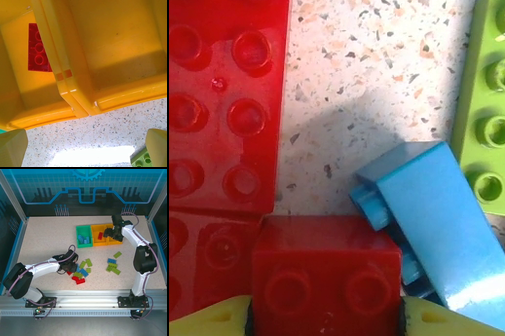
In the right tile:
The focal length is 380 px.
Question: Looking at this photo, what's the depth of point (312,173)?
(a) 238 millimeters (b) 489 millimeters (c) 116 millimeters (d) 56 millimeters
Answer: (c) 116 millimeters

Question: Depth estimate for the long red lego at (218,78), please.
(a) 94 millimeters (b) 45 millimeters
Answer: (a) 94 millimeters

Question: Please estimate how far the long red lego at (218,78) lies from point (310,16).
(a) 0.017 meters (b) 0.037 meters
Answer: (b) 0.037 meters

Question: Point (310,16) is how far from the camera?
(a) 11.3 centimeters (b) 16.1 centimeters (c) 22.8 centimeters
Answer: (a) 11.3 centimeters

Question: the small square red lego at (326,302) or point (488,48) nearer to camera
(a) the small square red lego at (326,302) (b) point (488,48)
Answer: (a) the small square red lego at (326,302)

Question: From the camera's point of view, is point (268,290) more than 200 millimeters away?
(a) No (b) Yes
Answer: (a) No

